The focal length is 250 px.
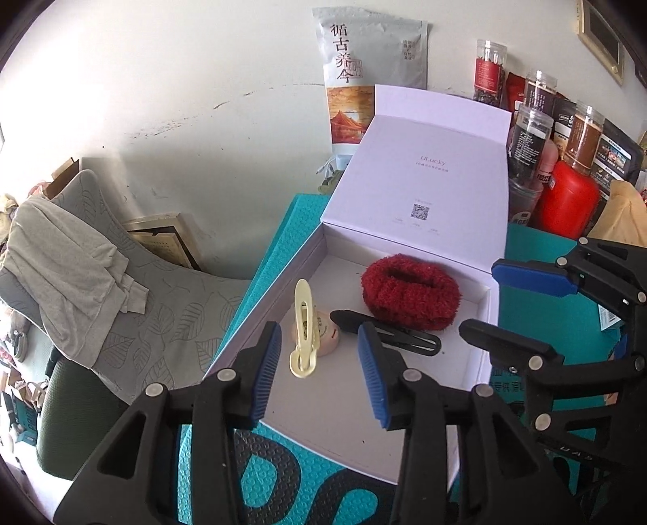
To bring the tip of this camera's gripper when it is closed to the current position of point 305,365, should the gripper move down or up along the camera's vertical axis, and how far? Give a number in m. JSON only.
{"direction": "down", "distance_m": 0.059}

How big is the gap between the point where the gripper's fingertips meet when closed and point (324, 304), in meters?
0.20

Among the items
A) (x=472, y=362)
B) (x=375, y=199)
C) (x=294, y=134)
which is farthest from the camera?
(x=294, y=134)

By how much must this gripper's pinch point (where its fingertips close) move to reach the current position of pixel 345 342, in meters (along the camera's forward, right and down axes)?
(0.159, 0.034, 0.065)

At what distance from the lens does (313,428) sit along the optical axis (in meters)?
0.23

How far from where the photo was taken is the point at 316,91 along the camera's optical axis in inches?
17.36

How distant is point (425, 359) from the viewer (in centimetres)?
25.9

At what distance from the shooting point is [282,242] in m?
0.42

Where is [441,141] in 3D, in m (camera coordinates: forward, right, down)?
(0.344, 0.206, -0.197)

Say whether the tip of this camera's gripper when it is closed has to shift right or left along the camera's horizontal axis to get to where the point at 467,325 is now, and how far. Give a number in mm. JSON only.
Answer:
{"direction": "right", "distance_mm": 85}

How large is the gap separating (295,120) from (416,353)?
1.671 ft

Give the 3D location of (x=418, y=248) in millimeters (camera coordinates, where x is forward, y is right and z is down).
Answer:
(292, 125, -15)

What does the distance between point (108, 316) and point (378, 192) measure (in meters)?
0.82

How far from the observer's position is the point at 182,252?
0.87 m

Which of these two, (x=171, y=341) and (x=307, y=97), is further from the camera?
(x=171, y=341)

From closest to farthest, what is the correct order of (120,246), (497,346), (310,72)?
(497,346)
(310,72)
(120,246)

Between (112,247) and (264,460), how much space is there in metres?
0.78

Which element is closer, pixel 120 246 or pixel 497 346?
pixel 497 346

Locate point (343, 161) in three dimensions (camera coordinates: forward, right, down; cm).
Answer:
(49.7, 5.5, -20.9)

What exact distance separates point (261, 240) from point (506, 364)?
0.77 metres

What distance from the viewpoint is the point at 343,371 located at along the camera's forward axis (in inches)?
10.48

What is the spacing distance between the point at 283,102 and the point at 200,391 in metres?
0.56

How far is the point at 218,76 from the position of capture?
1.392ft

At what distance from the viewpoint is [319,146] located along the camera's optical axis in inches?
21.07

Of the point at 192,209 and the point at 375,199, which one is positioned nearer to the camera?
the point at 375,199

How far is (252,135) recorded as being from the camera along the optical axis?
53.5cm

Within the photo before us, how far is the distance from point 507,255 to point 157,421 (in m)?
0.44
